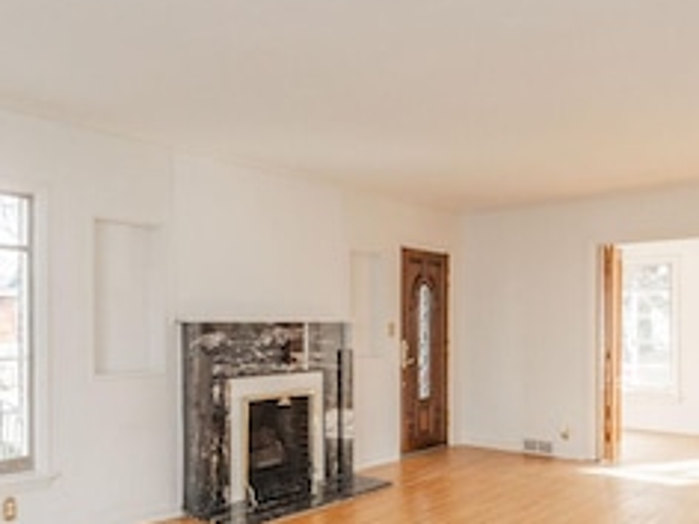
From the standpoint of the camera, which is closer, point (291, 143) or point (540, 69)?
point (540, 69)

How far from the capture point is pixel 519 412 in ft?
27.1

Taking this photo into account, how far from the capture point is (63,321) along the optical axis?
181 inches

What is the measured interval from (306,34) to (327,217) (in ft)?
11.3

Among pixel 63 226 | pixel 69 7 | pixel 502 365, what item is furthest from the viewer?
pixel 502 365

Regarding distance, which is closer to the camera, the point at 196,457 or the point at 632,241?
the point at 196,457

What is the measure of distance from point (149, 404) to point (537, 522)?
110 inches

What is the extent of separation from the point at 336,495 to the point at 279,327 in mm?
1407

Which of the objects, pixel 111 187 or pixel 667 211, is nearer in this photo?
pixel 111 187

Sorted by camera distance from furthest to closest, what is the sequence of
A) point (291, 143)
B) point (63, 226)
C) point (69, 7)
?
1. point (291, 143)
2. point (63, 226)
3. point (69, 7)

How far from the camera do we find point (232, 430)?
5326 millimetres

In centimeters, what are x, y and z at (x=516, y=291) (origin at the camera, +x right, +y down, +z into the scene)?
(171, 38, 842)

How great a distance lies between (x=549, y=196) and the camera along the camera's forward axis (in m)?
7.89

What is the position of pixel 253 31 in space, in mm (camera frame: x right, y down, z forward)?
(-453, -986, 3538)

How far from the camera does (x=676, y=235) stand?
24.5 feet

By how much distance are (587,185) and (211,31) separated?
461cm

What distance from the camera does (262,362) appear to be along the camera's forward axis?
5.76 meters

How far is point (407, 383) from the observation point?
8.06 meters

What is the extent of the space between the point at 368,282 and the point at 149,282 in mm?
2848

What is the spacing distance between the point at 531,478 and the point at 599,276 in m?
2.21

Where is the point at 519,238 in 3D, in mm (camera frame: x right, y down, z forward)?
(1721, -175, 8455)

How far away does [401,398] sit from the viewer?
7845 millimetres

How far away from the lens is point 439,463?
24.7 ft
